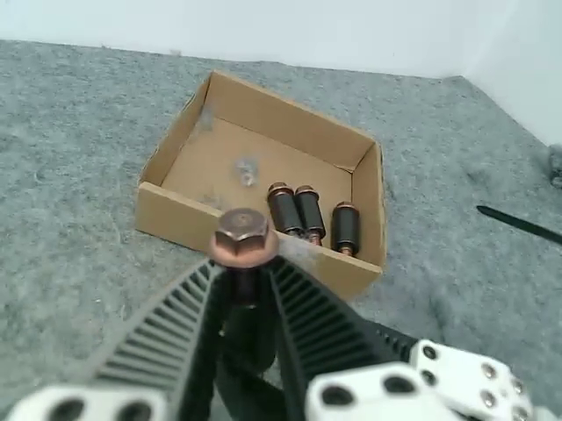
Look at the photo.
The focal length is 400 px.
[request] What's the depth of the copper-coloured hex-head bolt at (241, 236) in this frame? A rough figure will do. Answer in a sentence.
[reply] In this image, the depth of the copper-coloured hex-head bolt at (241, 236) is roughly 120 mm.
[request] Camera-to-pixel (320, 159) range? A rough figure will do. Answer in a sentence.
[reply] Pixel (320, 159) has a depth from the camera of 465 mm.
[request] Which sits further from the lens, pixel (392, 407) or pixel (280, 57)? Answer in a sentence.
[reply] Depth comparison of pixel (280, 57) and pixel (392, 407): the farther is pixel (280, 57).
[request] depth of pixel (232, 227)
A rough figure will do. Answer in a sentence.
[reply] Seen from the camera, pixel (232, 227) lies at a depth of 124 mm.
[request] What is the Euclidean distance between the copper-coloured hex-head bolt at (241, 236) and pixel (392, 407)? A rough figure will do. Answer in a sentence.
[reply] The copper-coloured hex-head bolt at (241, 236) and pixel (392, 407) sit about 65 mm from each other.
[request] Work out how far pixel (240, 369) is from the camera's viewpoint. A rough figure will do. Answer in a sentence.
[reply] Pixel (240, 369) has a depth from the camera of 136 mm.
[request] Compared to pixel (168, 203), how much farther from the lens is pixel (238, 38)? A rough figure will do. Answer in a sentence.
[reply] Subtracting the depth of pixel (168, 203) from that of pixel (238, 38) gives 257 mm.
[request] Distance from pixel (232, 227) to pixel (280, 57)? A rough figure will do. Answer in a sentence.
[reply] distance from pixel (280, 57) to pixel (232, 227) is roughly 532 mm
